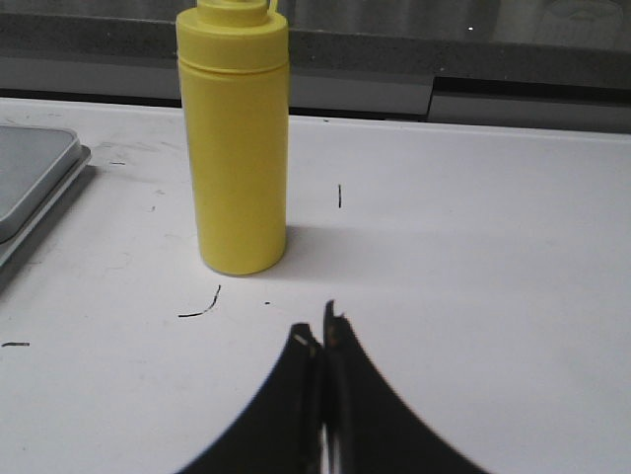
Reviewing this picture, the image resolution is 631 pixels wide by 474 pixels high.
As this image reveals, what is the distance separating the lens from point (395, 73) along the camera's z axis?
1.707 feet

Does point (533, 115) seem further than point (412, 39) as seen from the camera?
Yes

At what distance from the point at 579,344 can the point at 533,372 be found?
44 mm

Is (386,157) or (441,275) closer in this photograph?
(441,275)

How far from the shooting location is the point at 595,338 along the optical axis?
1.019ft

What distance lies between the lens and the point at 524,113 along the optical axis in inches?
21.97

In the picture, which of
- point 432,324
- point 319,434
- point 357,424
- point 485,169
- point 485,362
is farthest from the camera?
point 485,169

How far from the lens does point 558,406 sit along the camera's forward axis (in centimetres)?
26.9

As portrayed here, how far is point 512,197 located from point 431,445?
417mm

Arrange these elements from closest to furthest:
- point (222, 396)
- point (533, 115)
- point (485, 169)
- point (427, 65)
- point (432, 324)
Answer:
point (222, 396)
point (432, 324)
point (485, 169)
point (427, 65)
point (533, 115)

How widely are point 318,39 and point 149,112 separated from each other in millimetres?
203

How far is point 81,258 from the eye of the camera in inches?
13.56

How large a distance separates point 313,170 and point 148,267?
7.39 inches

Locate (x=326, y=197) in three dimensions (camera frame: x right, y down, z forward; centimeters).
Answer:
(1.3, -2.5, 42.8)

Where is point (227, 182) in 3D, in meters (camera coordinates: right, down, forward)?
(-0.051, -0.026, 0.290)

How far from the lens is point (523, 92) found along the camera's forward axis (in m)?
0.547

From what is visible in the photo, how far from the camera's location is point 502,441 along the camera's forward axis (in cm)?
25.0

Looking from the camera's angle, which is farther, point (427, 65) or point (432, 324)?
point (427, 65)

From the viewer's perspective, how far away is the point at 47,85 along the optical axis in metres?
0.547

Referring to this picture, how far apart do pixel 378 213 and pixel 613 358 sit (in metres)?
0.193

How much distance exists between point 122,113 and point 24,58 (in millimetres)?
118

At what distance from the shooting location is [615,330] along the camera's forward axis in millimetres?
317

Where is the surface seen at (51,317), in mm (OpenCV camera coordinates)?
(-159, 56, 299)
